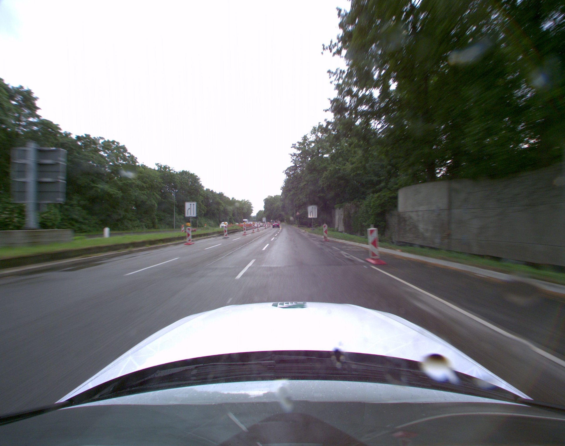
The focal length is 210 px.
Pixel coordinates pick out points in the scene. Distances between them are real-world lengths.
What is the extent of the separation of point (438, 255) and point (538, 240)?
4.31 metres

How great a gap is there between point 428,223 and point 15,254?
1769 centimetres

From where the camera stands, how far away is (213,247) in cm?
1337

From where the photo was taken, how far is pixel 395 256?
28.5ft

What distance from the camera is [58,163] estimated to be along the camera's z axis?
976cm

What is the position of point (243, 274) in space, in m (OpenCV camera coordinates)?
(-1.30, 1.56, 6.33)

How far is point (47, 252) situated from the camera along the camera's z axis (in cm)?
801

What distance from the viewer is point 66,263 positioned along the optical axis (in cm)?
804

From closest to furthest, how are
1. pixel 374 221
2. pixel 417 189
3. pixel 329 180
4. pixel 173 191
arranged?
pixel 417 189
pixel 374 221
pixel 329 180
pixel 173 191

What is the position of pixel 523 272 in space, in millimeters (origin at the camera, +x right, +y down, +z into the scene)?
(5647, 1194, 5027)

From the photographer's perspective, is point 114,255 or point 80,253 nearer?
point 80,253

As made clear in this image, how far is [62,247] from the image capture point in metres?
9.22

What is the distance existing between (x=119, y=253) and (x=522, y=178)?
733 inches

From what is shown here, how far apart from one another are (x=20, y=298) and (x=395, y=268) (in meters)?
9.52

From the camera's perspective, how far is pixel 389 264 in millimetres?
7317

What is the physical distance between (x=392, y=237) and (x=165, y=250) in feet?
52.6

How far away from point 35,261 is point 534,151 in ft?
68.8

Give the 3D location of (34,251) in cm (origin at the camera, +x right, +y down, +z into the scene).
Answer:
(-927, 108, 776)

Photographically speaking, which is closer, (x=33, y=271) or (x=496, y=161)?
(x=33, y=271)

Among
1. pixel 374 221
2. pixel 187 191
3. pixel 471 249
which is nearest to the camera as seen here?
pixel 471 249

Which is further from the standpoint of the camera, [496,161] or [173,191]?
[173,191]

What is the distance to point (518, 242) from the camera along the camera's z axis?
8.88 metres

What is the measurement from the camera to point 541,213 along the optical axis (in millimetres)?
8099
